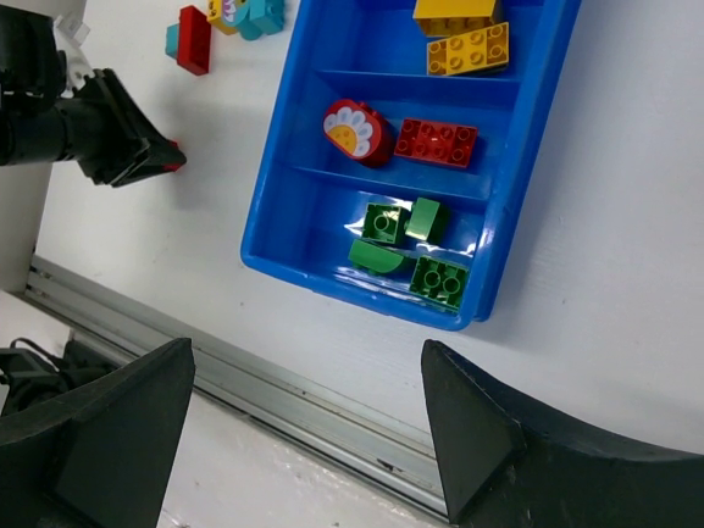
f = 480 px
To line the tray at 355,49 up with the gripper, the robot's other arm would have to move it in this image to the left.
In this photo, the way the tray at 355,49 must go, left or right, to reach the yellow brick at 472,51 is right.
